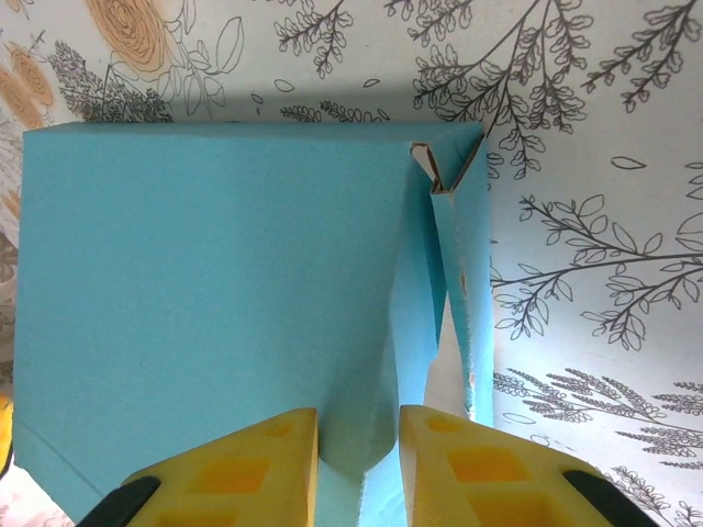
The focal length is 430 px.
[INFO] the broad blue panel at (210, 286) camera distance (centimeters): 11
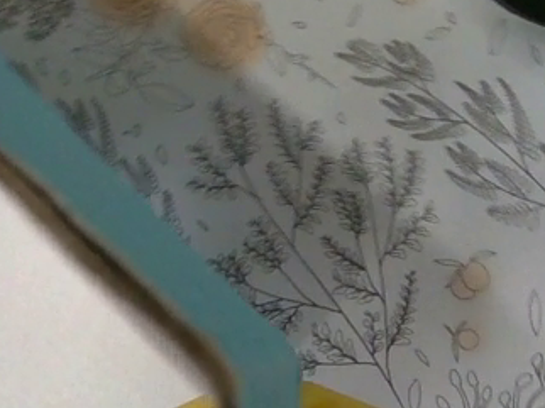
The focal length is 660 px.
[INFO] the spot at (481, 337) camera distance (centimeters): 22
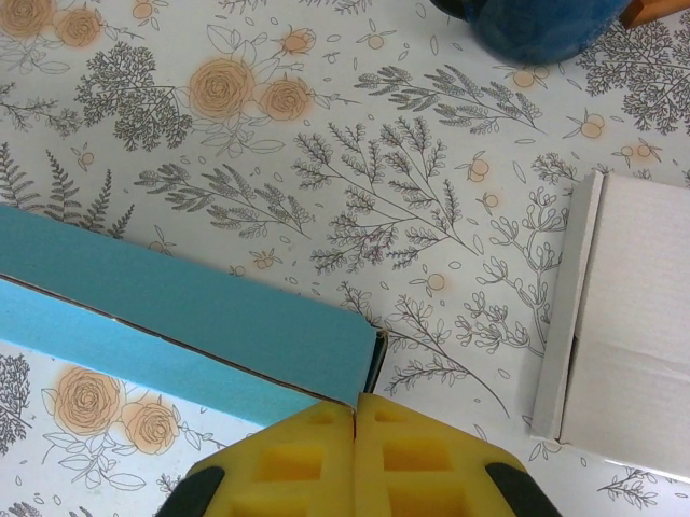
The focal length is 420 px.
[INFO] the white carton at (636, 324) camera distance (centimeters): 19
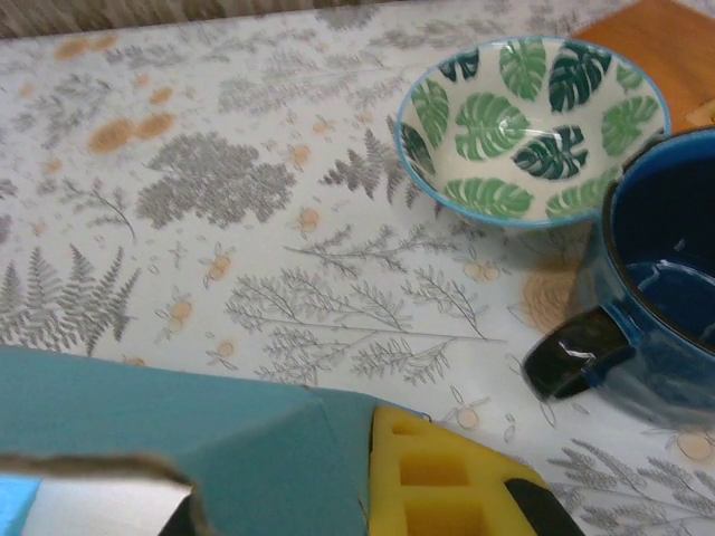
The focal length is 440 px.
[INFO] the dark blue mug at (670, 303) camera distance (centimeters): 19
